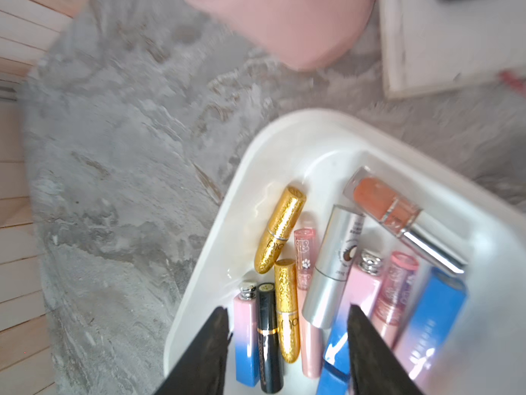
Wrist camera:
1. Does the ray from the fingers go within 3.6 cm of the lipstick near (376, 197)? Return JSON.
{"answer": false}
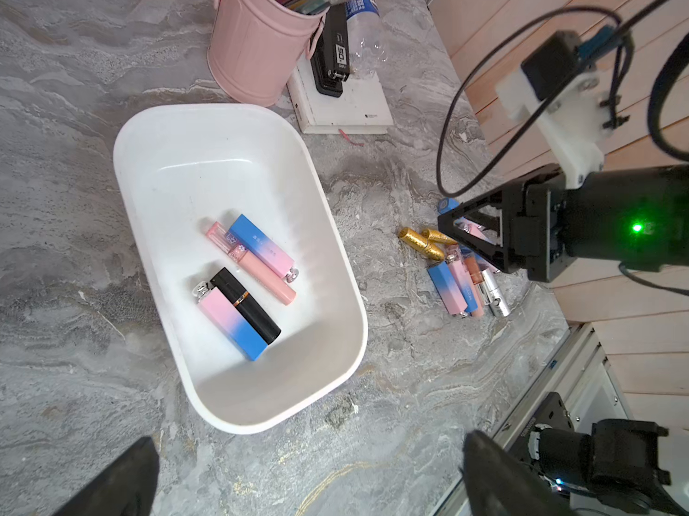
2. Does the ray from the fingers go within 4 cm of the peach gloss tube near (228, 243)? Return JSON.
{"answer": false}
